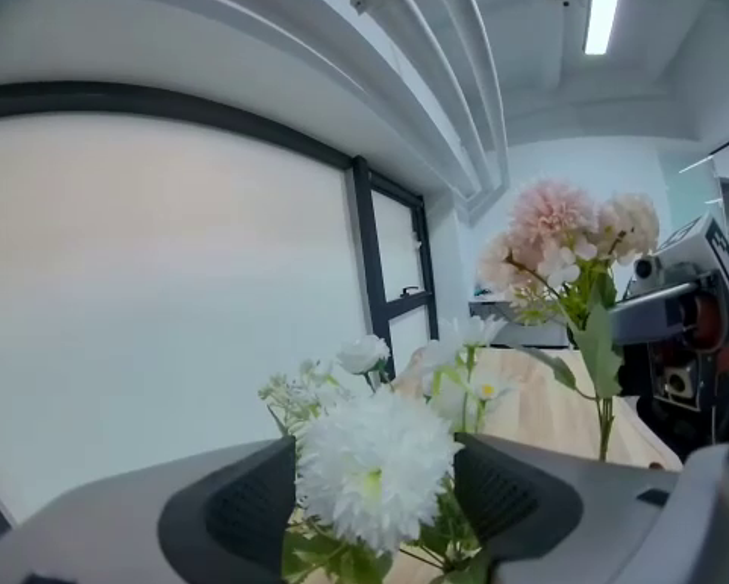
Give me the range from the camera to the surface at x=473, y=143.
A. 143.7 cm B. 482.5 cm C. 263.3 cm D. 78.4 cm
A. 143.7 cm
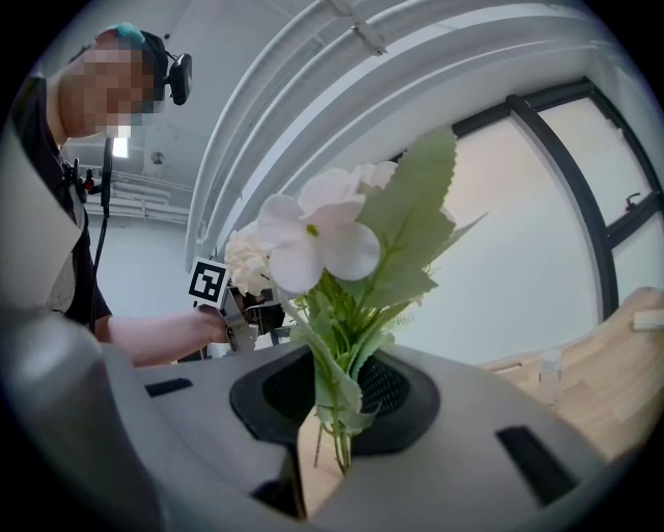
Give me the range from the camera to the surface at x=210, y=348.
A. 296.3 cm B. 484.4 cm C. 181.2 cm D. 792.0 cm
C. 181.2 cm
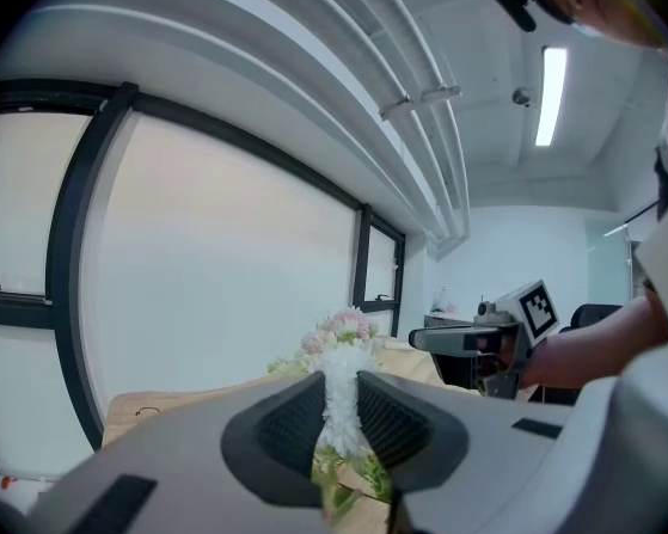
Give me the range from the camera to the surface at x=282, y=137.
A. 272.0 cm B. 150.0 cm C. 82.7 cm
C. 82.7 cm
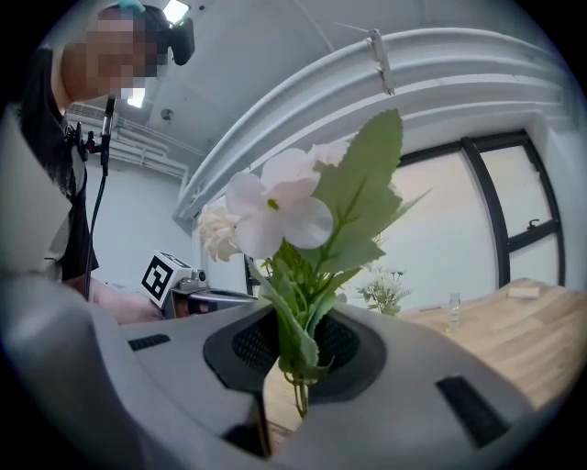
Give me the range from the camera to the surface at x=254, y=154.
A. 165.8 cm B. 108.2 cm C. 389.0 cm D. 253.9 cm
B. 108.2 cm
